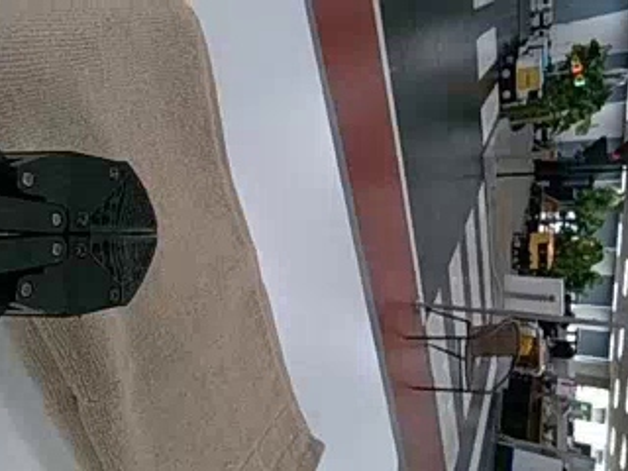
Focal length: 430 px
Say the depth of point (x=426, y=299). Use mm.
3865 millimetres.

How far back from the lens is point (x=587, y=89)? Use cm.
801.6 centimetres.

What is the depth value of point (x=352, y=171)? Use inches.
96.5 inches.

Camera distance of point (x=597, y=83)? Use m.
8.174 metres.

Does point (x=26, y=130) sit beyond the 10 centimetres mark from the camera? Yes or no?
Yes.

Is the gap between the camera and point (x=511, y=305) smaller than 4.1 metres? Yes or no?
No.

